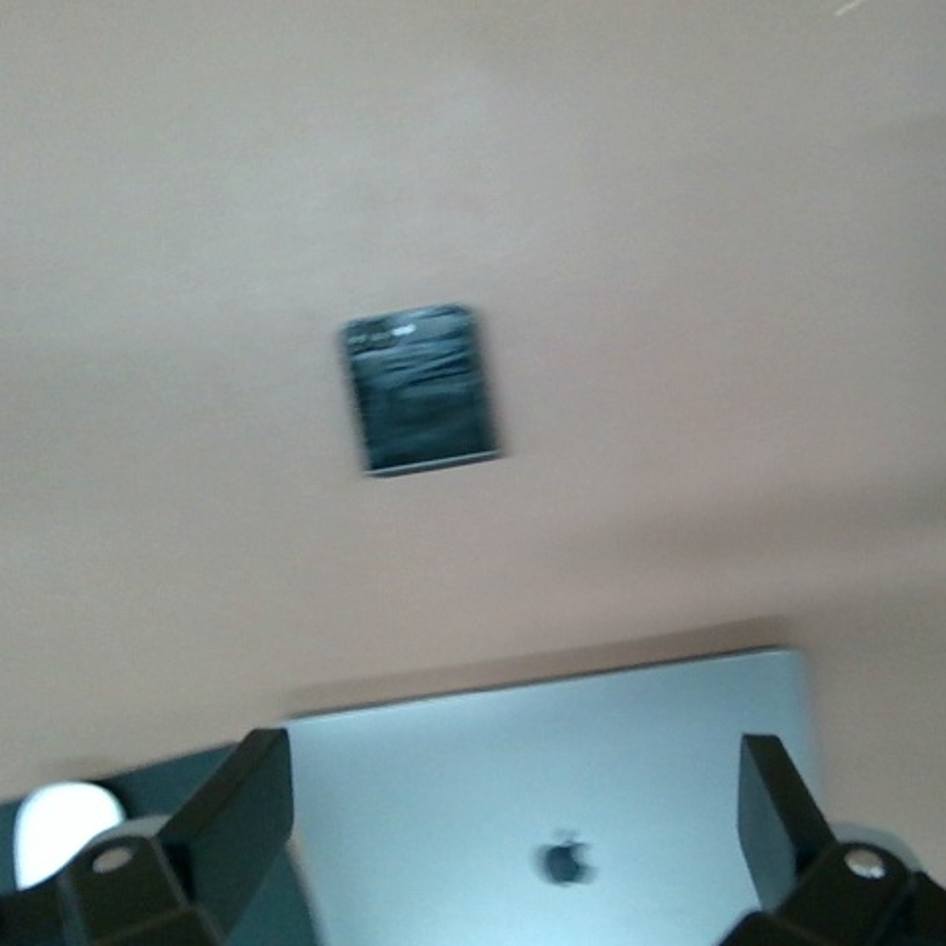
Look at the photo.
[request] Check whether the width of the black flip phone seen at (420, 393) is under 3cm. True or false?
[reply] false
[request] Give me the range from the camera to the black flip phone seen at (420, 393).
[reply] 41.8cm
